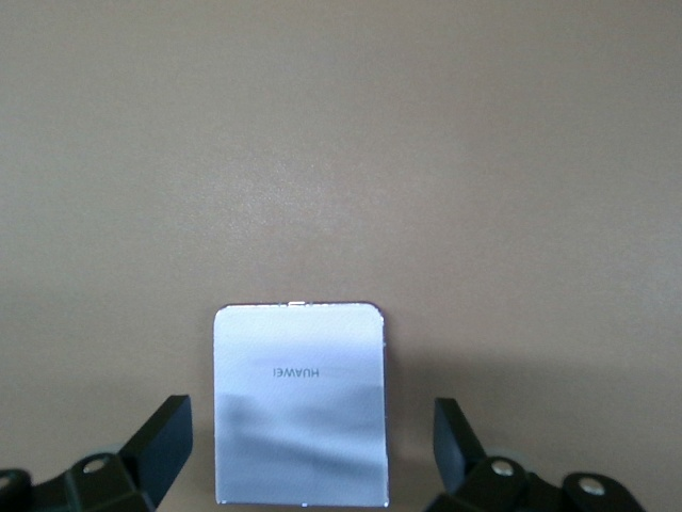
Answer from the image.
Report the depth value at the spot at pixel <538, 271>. 19 cm
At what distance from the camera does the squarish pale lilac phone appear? 18 cm
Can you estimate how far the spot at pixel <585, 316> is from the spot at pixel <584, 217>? 5 cm
